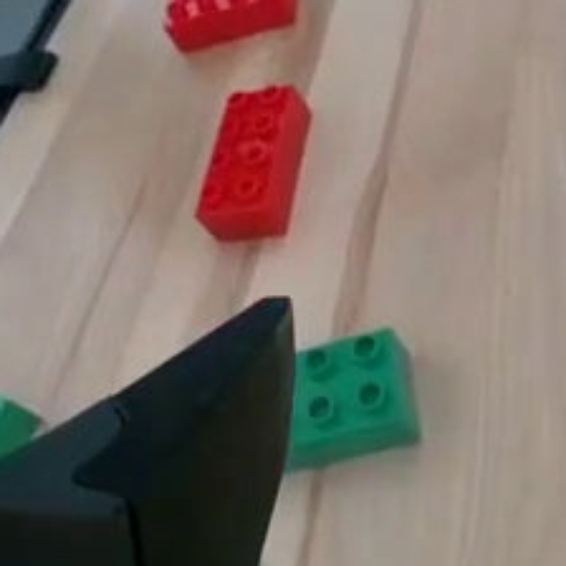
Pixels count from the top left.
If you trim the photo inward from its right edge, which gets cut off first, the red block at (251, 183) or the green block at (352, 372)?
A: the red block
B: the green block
B
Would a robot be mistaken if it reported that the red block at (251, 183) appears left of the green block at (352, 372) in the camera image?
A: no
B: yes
A
